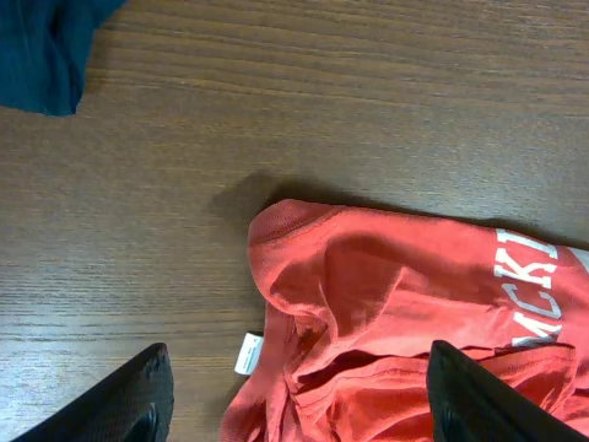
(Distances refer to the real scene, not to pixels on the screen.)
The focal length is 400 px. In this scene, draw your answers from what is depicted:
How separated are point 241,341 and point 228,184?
0.11 m

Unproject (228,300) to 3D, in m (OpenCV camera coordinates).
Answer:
(-0.043, 0.052, 0.264)

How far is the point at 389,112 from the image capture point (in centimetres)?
23.2

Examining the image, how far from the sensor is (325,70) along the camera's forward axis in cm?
22.1

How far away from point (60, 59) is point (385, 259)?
20.2 cm

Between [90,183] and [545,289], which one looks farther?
[545,289]

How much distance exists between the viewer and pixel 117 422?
69 millimetres

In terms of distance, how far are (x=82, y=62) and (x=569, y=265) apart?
0.32 m

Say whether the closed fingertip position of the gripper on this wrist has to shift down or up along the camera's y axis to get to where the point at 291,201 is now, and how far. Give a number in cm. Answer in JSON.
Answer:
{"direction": "up", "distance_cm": 4.5}

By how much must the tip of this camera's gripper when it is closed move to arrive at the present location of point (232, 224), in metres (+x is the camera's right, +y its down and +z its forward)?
(-0.039, -0.032, 0.152)

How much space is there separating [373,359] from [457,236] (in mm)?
95

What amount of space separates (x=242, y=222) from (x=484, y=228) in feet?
0.51

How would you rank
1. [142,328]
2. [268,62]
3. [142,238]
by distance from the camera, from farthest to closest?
[142,328]
[142,238]
[268,62]

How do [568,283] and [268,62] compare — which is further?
[568,283]

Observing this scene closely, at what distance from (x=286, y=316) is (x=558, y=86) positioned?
0.22 metres

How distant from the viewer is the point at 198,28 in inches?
8.23

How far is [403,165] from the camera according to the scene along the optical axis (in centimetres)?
24.3

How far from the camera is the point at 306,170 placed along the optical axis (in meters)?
0.24

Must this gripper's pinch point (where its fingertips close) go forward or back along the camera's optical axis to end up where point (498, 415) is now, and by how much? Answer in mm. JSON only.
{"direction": "back", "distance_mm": 34}

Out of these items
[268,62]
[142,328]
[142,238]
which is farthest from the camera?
[142,328]

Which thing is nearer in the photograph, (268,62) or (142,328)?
(268,62)

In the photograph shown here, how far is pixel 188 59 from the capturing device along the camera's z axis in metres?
0.21

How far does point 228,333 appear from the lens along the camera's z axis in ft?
0.90

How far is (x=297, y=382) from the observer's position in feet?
0.82

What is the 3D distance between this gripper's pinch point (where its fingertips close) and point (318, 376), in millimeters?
174

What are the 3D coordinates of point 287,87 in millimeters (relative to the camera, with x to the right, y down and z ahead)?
(-4, -74, 223)

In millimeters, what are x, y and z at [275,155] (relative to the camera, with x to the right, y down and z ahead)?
(-11, -39, 235)
